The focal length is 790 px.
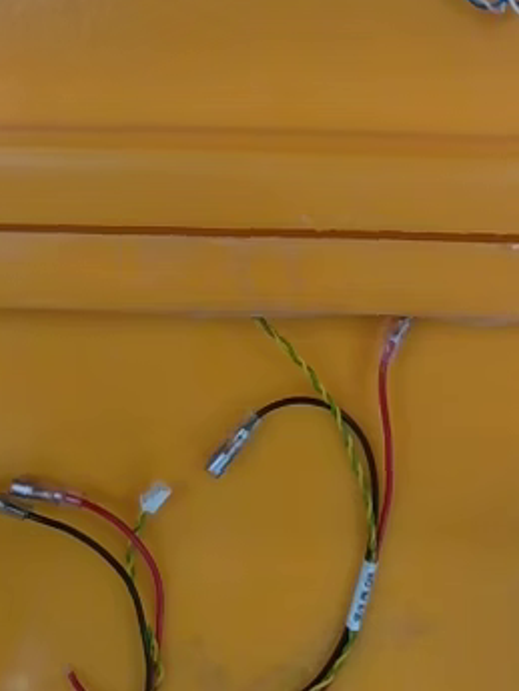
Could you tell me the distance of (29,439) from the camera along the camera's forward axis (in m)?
0.234

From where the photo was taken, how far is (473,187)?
150 millimetres

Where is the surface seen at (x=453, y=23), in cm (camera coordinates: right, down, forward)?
(5.1, -8.4, 20.2)

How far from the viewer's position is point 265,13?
20.4cm

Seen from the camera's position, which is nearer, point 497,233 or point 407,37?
point 497,233

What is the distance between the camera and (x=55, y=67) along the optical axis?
0.210 meters

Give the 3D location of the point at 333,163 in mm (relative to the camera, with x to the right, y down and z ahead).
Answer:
(14, -35, 151)

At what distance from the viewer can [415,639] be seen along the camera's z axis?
0.808 ft

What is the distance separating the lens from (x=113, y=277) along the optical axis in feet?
0.516

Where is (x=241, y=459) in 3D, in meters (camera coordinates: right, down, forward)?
(-0.005, 0.033, 0.233)

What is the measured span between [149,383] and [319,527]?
6.7cm

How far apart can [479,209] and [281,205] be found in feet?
0.126

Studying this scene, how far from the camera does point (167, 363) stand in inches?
8.93

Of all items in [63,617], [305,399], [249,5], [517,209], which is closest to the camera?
[517,209]

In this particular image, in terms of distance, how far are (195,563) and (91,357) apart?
7.0 cm

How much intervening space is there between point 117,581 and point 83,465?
39 millimetres

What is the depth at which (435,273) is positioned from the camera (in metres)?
0.154

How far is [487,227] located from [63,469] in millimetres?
145

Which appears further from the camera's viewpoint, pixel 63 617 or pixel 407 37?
pixel 63 617

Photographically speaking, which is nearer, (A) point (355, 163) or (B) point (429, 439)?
(A) point (355, 163)

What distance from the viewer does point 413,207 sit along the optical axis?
0.497 ft

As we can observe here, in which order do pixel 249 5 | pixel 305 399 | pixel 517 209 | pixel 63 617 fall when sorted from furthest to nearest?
pixel 63 617
pixel 305 399
pixel 249 5
pixel 517 209
